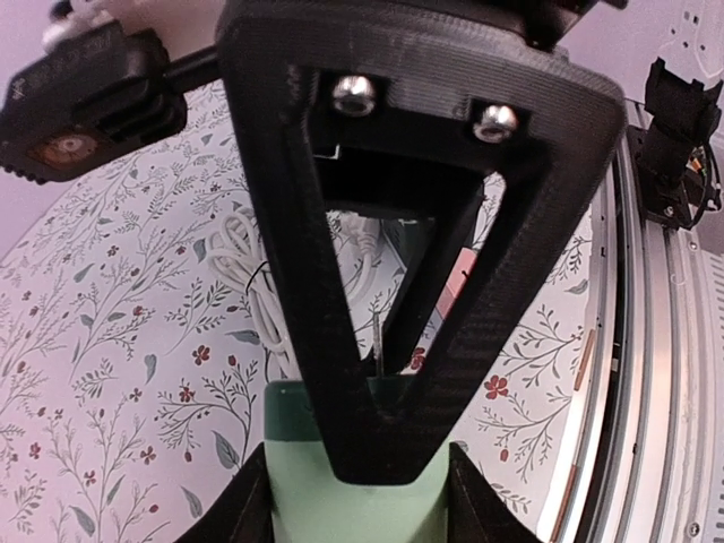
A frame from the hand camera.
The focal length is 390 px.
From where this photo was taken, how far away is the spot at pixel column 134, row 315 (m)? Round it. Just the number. 0.32
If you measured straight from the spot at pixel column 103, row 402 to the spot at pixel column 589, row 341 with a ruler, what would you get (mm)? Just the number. 412
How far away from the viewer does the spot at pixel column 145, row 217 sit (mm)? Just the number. 410
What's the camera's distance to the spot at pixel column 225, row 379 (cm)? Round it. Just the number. 27
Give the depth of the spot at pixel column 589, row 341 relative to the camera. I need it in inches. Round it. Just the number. 11
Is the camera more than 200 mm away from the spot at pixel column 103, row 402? yes
